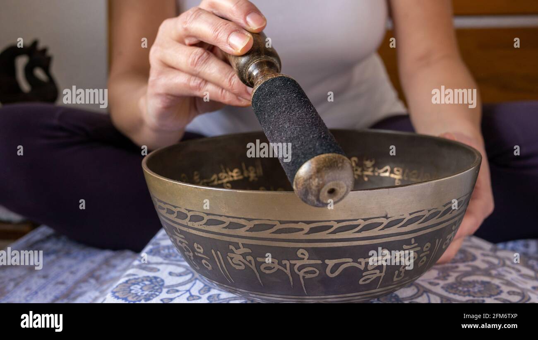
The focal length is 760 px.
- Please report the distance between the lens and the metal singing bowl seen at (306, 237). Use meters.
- 0.489 meters, roughly.
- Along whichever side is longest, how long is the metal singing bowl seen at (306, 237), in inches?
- It comes to about 8.1 inches.
